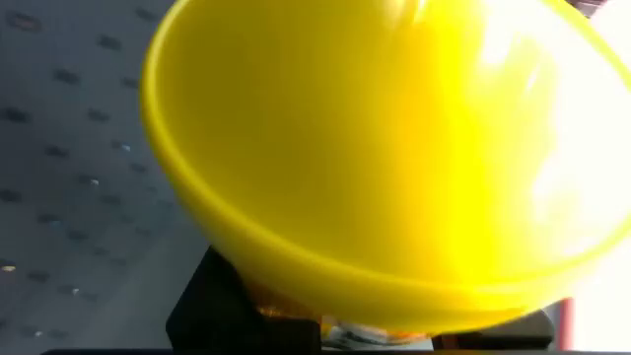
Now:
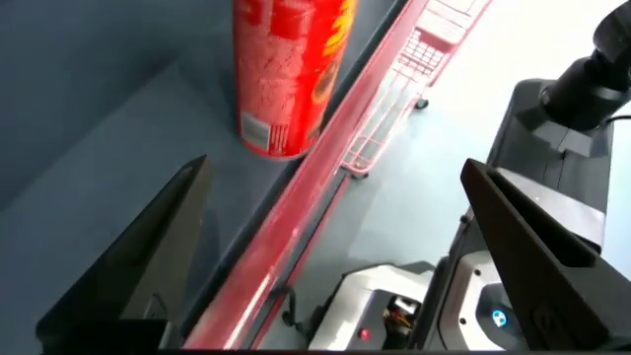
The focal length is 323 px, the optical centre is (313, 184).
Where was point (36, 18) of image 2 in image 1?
[180, 273]
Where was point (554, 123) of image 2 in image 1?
out of view
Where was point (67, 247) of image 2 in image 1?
out of view
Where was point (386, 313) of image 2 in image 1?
out of view
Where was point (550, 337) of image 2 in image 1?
on the gripper
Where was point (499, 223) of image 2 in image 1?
on the gripper
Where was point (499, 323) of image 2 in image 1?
out of view
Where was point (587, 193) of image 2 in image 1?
out of view
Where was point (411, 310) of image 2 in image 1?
out of view
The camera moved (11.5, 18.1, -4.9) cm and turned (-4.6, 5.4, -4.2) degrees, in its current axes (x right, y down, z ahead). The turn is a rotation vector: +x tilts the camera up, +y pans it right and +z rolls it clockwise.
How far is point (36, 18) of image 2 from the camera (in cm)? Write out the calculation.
In image 1: (180, 273)
Lens distortion: small
Corrected for the turn = (180, 273) rotated by (4.6, -5.4, 4.2) degrees = (140, 238)
Shift in y = 238 - 18 = 220 px
Pixels from centre = 238 - 184 = 54 px
Depth = (focal length × move down - pixels from centre × move ahead) / shift = (323 × 18.1 - 54 × (-4.9)) / 220 = (5846.3 - (-264.6)) / 220 = 6110.9 / 220 = 27.8 cm
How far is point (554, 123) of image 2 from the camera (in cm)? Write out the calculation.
In image 1: out of view, so can't triangulate
Depth ≈ 46.1 cm
